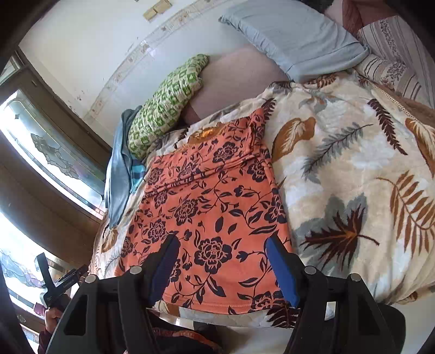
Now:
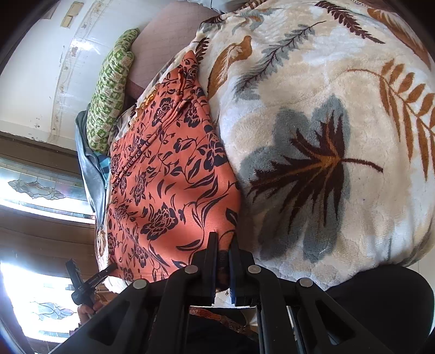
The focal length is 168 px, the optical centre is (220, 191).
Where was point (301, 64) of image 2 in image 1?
[348, 163]
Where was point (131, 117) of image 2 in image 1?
[179, 139]
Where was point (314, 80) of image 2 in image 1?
[354, 179]
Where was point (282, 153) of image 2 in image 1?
[327, 224]
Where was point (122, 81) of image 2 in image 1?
[184, 102]
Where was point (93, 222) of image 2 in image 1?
[97, 215]
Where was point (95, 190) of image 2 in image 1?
[118, 189]
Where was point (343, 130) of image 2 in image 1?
[363, 217]
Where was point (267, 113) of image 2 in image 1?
[323, 196]
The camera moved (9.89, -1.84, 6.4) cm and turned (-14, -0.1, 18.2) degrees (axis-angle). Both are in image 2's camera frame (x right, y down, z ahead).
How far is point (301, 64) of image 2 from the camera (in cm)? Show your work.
In image 1: (348, 163)
Lens distortion: too large to triangulate
Depth by eye ~ 14.8 cm
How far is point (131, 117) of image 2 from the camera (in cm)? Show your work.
In image 1: (179, 139)
Lens distortion: too large to triangulate
Depth by eye ~ 58.1 cm
